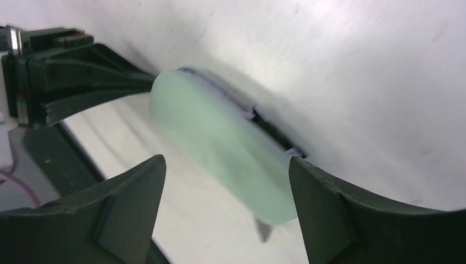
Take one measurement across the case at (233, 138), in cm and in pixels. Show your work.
True size ~ 7.8 cm
Edge pixels: (205, 169), (258, 112)
Size in pixels = sqrt((258 - 205)**2 + (169 - 112)**2) = 78 px
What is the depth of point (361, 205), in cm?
7.1
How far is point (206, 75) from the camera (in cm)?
25.8
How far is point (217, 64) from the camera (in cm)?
24.8
